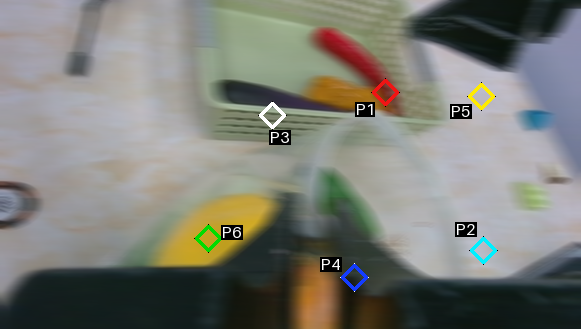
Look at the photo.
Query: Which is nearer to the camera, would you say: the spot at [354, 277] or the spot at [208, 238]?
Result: The spot at [354, 277].
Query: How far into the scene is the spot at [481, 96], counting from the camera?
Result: Roughly 62.9 centimeters.
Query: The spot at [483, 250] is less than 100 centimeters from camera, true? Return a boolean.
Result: True
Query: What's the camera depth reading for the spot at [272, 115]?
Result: Roughly 34.8 centimeters.
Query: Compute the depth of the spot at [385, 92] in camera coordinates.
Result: Roughly 50.1 centimeters.
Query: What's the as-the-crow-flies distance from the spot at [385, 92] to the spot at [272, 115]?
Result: Roughly 22.5 centimeters.
